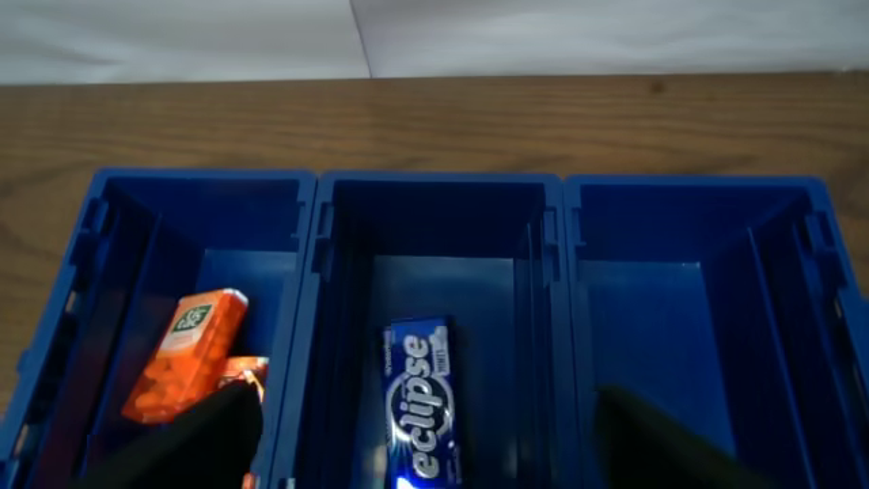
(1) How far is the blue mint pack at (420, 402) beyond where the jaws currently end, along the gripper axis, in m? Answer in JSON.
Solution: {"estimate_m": 0.064}
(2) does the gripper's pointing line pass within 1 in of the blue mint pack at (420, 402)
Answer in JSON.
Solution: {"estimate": false}
